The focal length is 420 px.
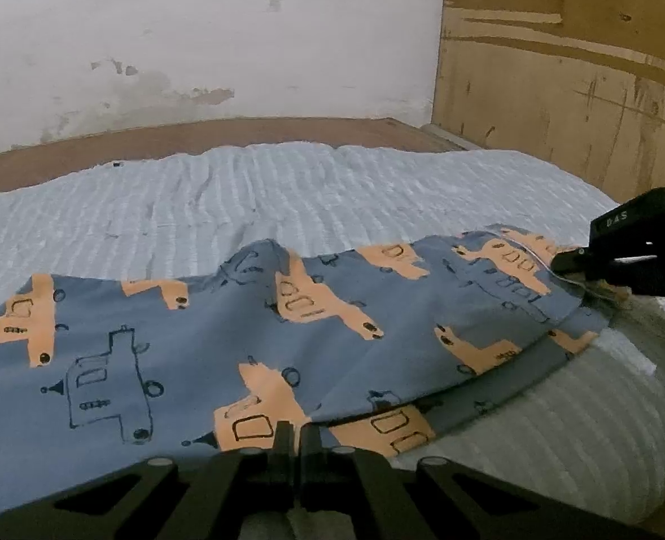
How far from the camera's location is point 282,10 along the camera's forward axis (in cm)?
119.3

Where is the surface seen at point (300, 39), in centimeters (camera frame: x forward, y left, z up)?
(125.8, 8.9, 78.4)

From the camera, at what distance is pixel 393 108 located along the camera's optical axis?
1.46 meters

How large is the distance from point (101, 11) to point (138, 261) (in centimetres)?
123.4

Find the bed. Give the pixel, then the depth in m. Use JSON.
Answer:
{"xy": [237, 194], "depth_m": 0.455}

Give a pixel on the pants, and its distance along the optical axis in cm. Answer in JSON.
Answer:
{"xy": [192, 358], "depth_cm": 19.6}

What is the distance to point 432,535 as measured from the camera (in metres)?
0.06

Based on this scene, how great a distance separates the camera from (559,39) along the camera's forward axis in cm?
82.4

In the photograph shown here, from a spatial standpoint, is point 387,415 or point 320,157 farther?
point 320,157

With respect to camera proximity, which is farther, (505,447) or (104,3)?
(104,3)

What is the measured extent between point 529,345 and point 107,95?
1410 millimetres

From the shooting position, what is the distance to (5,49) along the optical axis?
0.94m

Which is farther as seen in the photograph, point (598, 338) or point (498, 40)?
point (498, 40)

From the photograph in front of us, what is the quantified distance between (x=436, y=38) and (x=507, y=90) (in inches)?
18.42

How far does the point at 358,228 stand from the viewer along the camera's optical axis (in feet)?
1.28

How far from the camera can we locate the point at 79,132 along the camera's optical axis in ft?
3.89

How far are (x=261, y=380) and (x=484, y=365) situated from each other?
119 mm

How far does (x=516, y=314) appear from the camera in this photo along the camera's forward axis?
0.26 meters

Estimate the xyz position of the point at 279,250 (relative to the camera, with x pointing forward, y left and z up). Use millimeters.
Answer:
(291, 37, 14)
